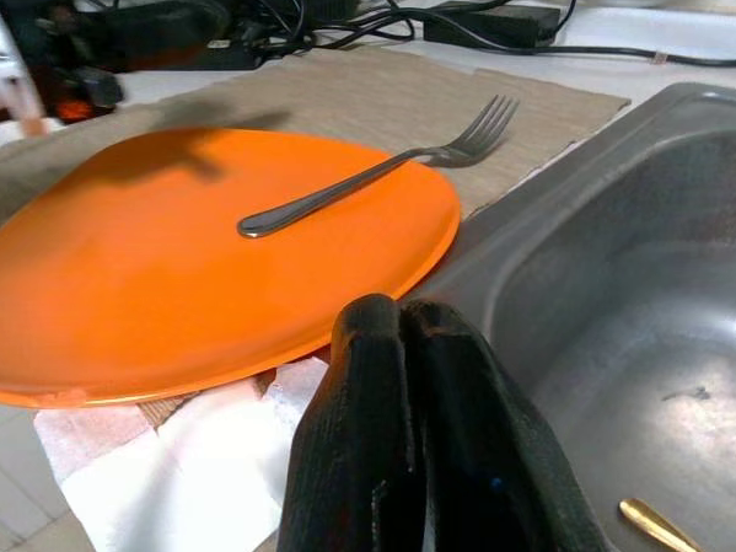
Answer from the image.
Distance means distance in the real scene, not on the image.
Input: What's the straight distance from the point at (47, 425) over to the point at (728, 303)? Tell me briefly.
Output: Somewhere around 47.0 centimetres.
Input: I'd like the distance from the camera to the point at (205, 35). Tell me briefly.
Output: The camera is 25.4 centimetres from the point at (205, 35).
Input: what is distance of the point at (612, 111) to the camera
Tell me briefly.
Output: Depth: 36.9 centimetres.
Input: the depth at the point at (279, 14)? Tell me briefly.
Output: About 56.6 centimetres.
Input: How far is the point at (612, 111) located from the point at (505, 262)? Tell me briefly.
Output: Estimated: 21.1 centimetres.
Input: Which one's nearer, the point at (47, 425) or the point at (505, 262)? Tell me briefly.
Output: The point at (47, 425), by the look of it.
